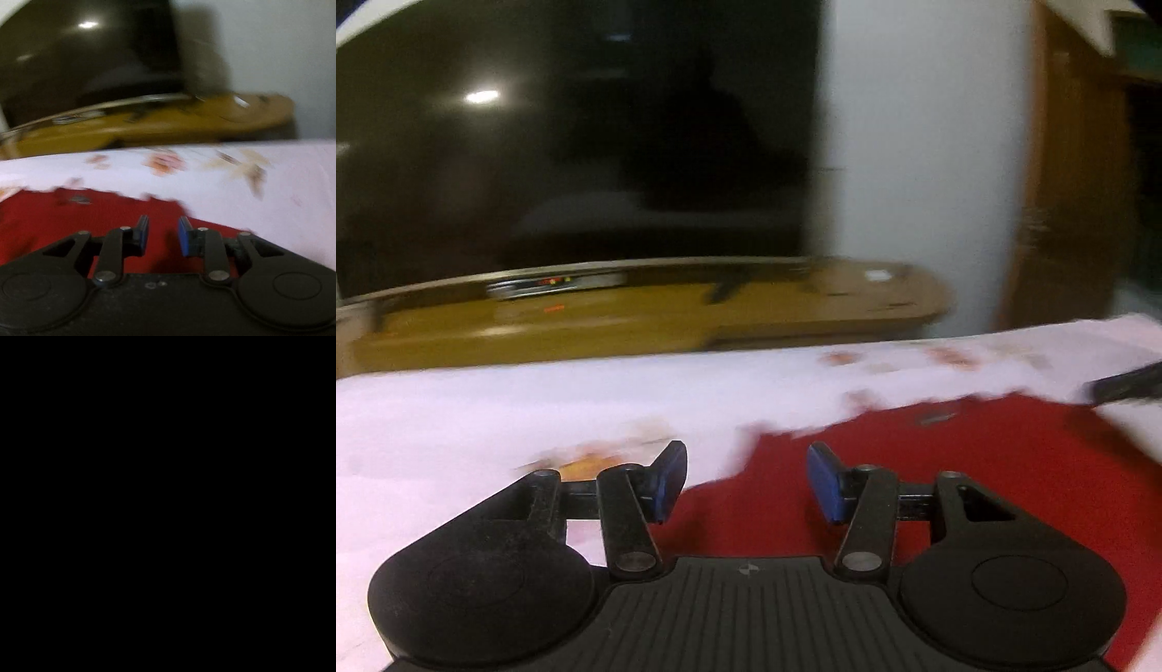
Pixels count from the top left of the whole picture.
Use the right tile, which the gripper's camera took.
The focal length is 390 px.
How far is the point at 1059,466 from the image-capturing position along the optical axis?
0.744 feet

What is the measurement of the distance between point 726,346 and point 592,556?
503 mm

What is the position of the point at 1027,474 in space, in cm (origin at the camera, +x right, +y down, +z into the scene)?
(21.1, 8.9, 22.2)

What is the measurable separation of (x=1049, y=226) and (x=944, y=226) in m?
0.486

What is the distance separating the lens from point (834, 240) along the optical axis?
1.101 meters

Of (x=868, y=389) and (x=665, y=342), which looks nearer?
(x=868, y=389)

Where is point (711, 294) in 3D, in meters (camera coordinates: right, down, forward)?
(-0.069, -0.122, 0.747)

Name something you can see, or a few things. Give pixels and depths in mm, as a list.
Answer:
- floral sheet [466,413]: 245 mm

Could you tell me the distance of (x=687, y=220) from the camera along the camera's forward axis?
71.6 cm

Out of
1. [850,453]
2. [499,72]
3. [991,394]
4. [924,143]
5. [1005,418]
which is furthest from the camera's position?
[924,143]

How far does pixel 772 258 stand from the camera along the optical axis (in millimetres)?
802

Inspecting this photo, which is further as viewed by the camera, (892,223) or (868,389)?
(892,223)

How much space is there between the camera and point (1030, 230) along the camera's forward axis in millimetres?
1080

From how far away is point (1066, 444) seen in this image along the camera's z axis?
0.247 metres

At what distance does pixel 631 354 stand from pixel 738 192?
380 mm

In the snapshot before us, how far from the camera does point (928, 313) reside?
77.1cm

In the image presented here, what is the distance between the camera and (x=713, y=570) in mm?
60

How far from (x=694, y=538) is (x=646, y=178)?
2.180 ft
